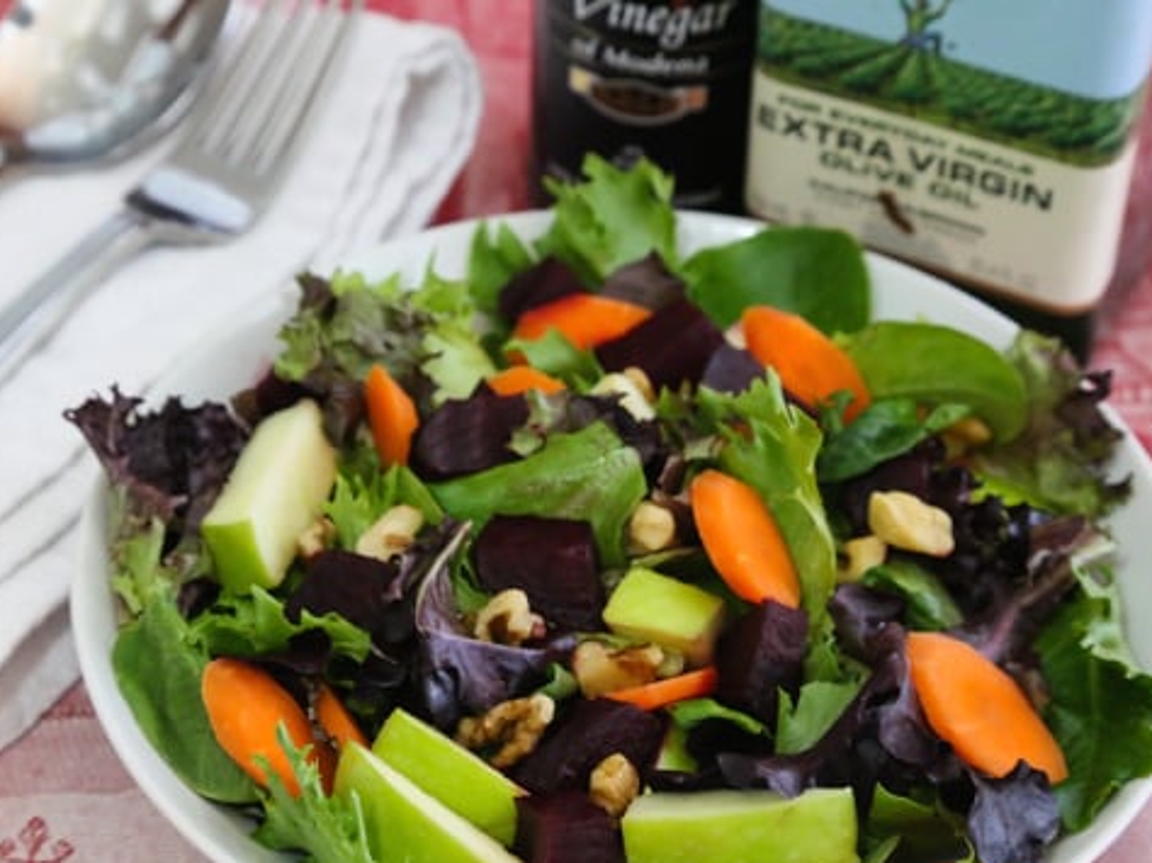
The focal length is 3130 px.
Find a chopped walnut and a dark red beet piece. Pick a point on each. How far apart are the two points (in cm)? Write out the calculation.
Chopped walnut: at (509, 728), depth: about 66.0 cm
Dark red beet piece: at (591, 745), depth: about 65.1 cm
Offset in the image plane: about 1.7 cm
Depth offset = 66.0 - 65.1 = 0.9 cm
Total distance = sqrt(offset in the image plane^2 + depth offset^2) = sqrt(1.7^2 + 0.9^2) = 1.9 cm
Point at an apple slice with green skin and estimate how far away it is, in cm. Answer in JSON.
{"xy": [737, 837], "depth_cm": 63.3}
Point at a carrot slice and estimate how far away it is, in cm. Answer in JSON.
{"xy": [980, 708], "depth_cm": 66.9}
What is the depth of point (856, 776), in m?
0.650
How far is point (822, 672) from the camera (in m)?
0.669
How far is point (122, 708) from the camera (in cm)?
67.0
